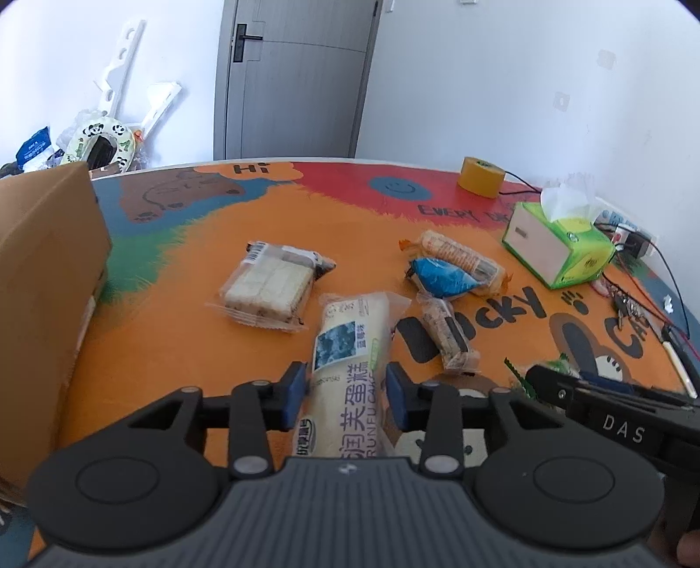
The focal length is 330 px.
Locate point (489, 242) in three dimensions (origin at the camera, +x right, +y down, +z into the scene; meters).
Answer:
(0.172, -0.061, 0.364)

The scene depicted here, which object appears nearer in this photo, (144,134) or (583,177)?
(583,177)

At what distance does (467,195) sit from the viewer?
0.494 metres

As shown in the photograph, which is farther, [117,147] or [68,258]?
[117,147]

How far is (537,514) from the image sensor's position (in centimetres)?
4.1

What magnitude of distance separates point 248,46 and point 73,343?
178.1cm

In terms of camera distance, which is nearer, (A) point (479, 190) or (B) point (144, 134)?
(A) point (479, 190)

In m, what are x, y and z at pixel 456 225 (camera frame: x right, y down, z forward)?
(0.135, -0.085, 0.383)

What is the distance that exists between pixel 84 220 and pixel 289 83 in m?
1.747

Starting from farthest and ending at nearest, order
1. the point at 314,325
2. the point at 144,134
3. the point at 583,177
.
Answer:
the point at 144,134
the point at 583,177
the point at 314,325

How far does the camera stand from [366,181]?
45.2 cm

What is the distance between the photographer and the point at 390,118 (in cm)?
146.7

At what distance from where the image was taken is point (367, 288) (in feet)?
0.845

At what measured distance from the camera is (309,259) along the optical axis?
22.6 centimetres

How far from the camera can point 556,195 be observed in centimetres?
30.1

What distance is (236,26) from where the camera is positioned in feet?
3.869

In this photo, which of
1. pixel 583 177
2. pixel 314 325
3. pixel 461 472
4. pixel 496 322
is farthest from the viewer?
pixel 583 177

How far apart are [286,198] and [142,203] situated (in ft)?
0.586

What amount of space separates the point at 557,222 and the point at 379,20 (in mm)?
1812

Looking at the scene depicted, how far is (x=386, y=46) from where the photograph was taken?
1355 mm

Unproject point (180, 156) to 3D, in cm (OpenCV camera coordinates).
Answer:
(-93.2, -76.3, 153.0)

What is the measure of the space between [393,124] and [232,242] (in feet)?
4.738
